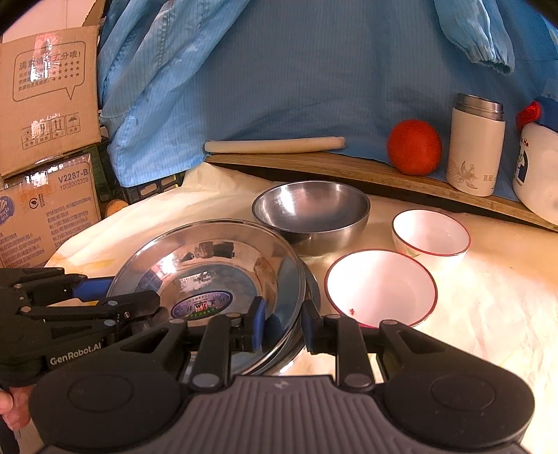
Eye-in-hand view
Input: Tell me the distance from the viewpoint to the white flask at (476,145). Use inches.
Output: The camera is 7.9 in from the white flask at (476,145).
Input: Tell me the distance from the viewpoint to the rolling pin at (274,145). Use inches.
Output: The camera is 14.7 in from the rolling pin at (274,145).
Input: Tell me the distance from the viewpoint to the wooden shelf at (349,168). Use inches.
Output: The camera is 12.3 in from the wooden shelf at (349,168).
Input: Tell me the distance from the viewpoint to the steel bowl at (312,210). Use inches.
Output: The camera is 11.8 in from the steel bowl at (312,210).
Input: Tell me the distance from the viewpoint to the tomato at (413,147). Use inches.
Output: The camera is 10.1 in from the tomato at (413,147).
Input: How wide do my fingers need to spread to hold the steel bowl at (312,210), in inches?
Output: It's about 4.4 in across.
